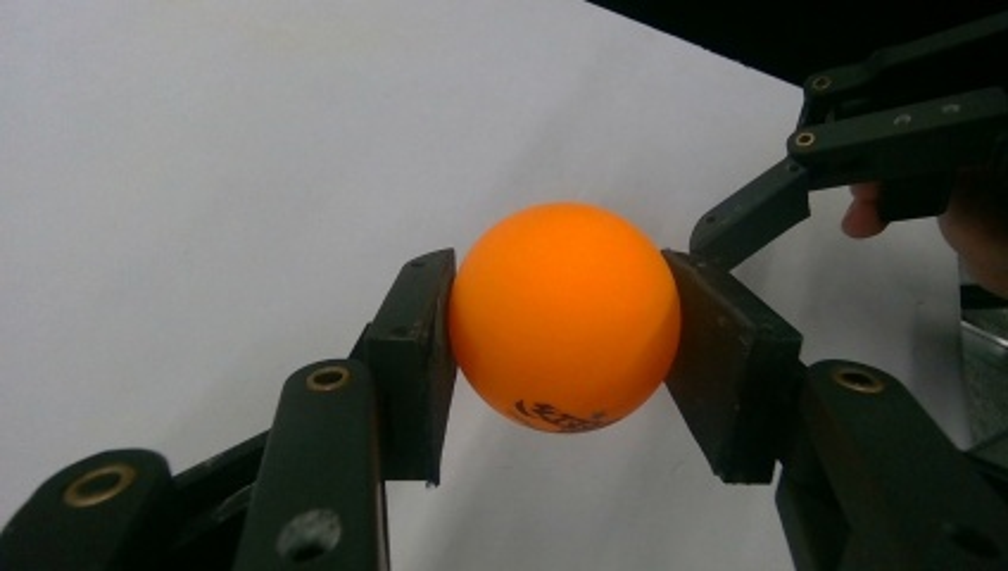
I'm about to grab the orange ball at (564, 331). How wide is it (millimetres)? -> I'd say 34 mm.
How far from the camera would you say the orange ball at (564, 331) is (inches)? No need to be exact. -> The depth is 3 in.
